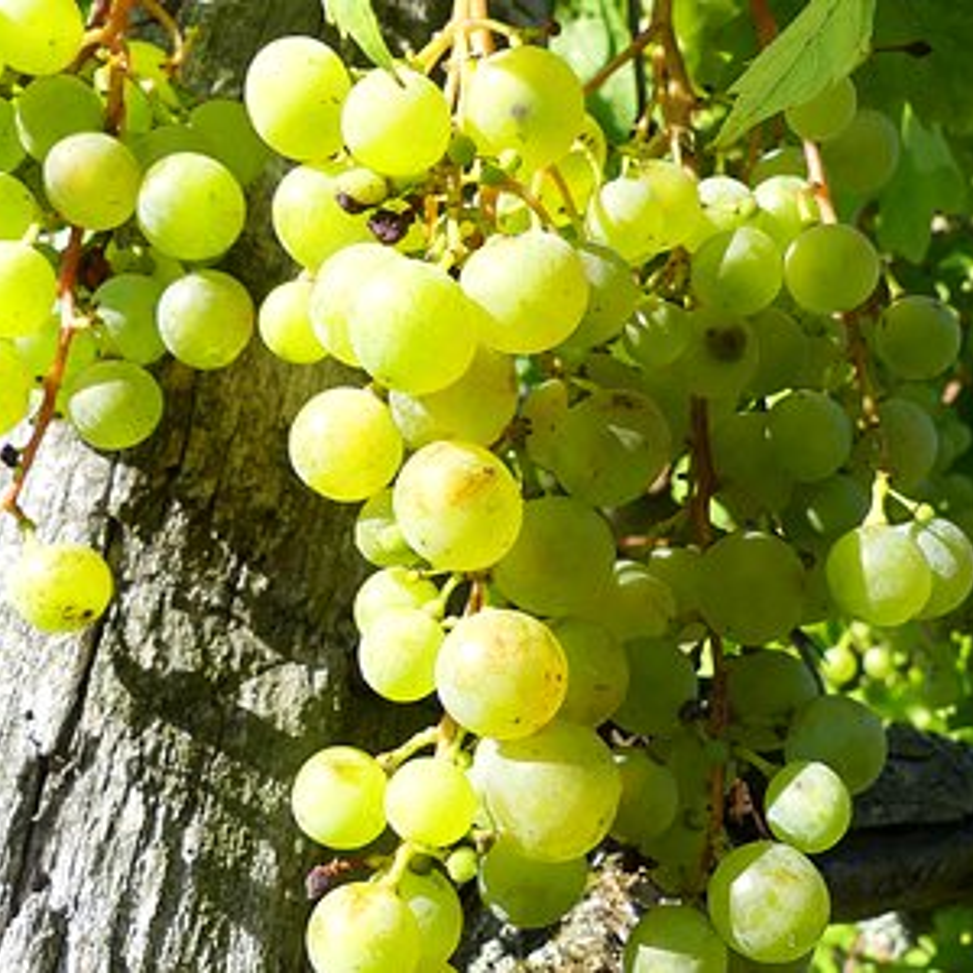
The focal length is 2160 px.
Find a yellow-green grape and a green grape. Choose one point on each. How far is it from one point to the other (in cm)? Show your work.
Yellow-green grape: pixel (501, 672), depth: about 25.3 cm
Green grape: pixel (413, 329), depth: about 25.3 cm
Gap across the image: about 4.2 cm
Depth gap = 25.3 - 25.3 = 0.0 cm
Straight-line distance = sqrt(gap across the image^2 + depth gap^2) = sqrt(4.2^2 + 0.0^2) = 4.2 cm
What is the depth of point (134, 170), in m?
0.303
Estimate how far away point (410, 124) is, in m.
0.271
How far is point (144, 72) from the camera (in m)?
0.323
